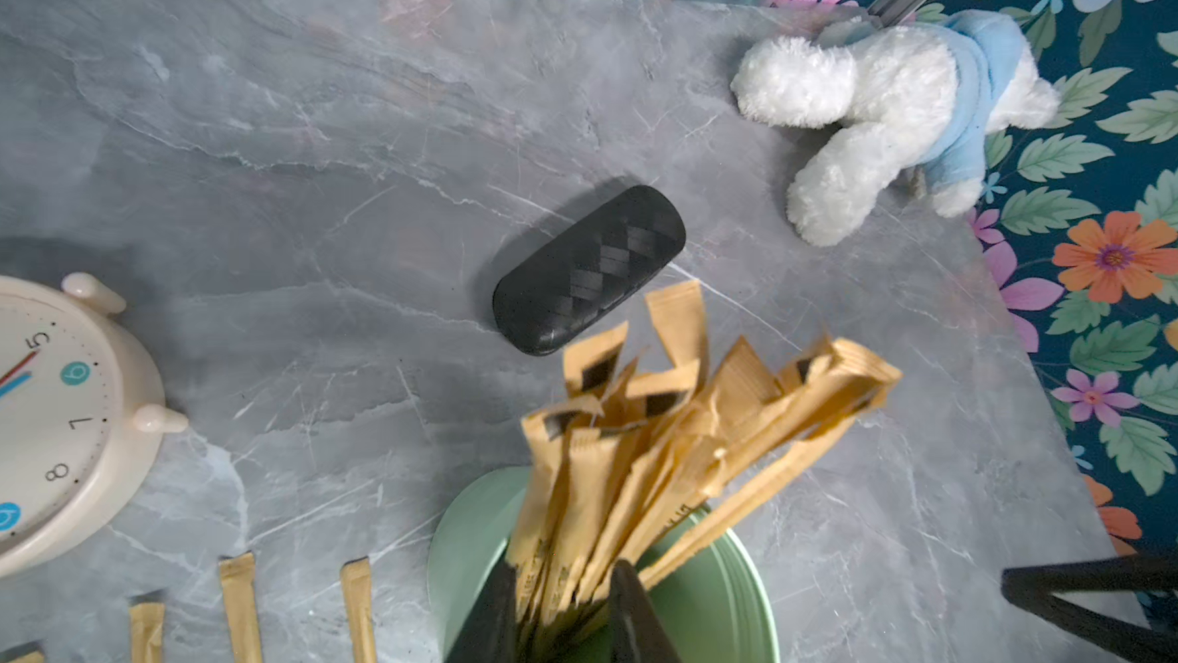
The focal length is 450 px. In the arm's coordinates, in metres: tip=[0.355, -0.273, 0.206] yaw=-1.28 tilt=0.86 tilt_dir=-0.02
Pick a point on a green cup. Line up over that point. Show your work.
Green cup: at (711, 603)
Going straight down, the gripper lands at: (555, 575)
Error right in the picture ~ 0.076 m
Error up in the picture ~ -0.019 m
Picture right, in the arm's axes = (cos(yaw), sin(yaw)) = (cos(-1.28), sin(-1.28)) = (0.287, -0.958)
Picture up, in the arm's axes = (-sin(yaw), cos(yaw)) = (0.958, 0.287)
Move = error right * picture right + error up * picture up = 0.076 * (0.287, -0.958) + (-0.019) * (0.958, 0.287) = (0.004, -0.078) m
Target = tip + move = (0.355, -0.273) + (0.004, -0.078) = (0.359, -0.351) m
Length of the move = sqrt(0.004**2 + (-0.078)**2) = 0.078 m
Lined up to begin with (within 0.02 m)? 0.078 >= 0.02, so no
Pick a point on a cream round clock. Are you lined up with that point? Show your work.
Cream round clock: at (60, 415)
Going straight down, the gripper lands at: (555, 575)
Error right in the picture ~ -0.183 m
Error up in the picture ~ 0.050 m
Picture right, in the arm's axes = (cos(yaw), sin(yaw)) = (cos(-1.28), sin(-1.28)) = (0.287, -0.958)
Picture up, in the arm's axes = (-sin(yaw), cos(yaw)) = (0.958, 0.287)
Move = error right * picture right + error up * picture up = -0.183 * (0.287, -0.958) + 0.050 * (0.958, 0.287) = (-0.005, 0.190) m
Target = tip + move = (0.355, -0.273) + (-0.005, 0.190) = (0.350, -0.083) m
Length of the move = sqrt((-0.005)**2 + 0.190**2) = 0.190 m
Lined up (within 0.02 m)? 0.190 >= 0.02, so no
